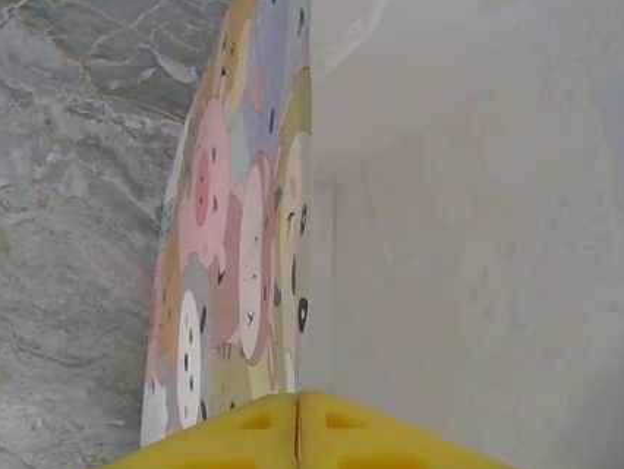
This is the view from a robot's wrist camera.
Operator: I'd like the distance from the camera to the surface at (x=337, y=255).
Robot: 37.4 centimetres.
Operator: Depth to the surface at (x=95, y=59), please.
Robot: 35.7 centimetres.
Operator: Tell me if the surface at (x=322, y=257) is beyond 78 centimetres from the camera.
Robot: No.
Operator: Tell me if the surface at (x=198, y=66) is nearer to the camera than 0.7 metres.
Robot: Yes.
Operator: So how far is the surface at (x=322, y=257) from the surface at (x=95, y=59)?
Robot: 19.4 centimetres.
